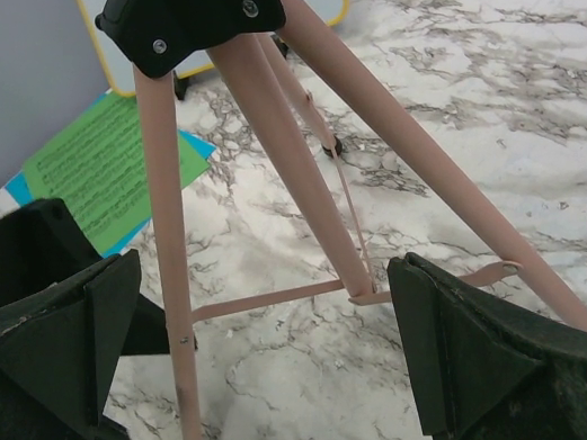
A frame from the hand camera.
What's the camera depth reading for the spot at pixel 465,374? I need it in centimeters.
9.3
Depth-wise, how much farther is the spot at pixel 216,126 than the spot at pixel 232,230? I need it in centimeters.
10.1
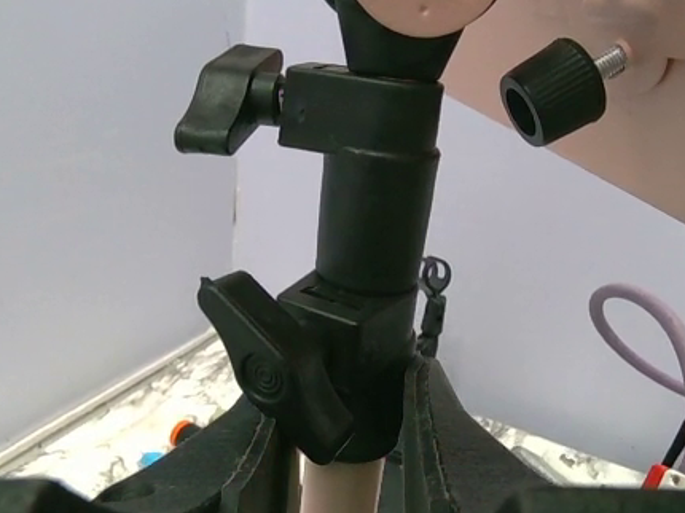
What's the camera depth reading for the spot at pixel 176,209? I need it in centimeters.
83.9
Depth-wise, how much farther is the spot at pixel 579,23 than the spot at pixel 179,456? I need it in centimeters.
4.6
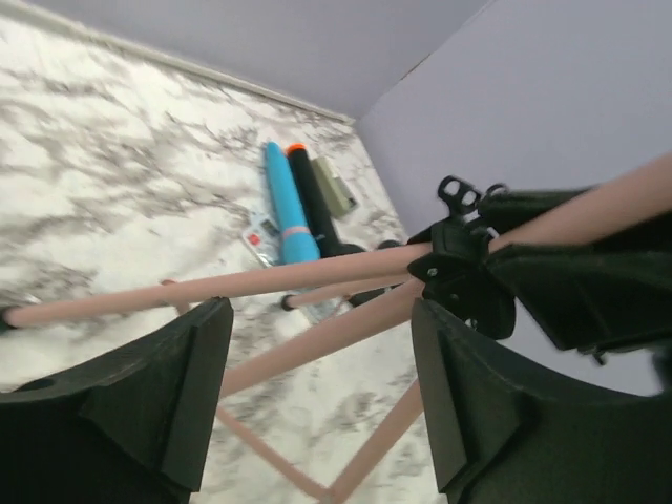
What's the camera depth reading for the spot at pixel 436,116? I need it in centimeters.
81.5
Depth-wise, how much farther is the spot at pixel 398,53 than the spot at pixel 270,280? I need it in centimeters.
56.8
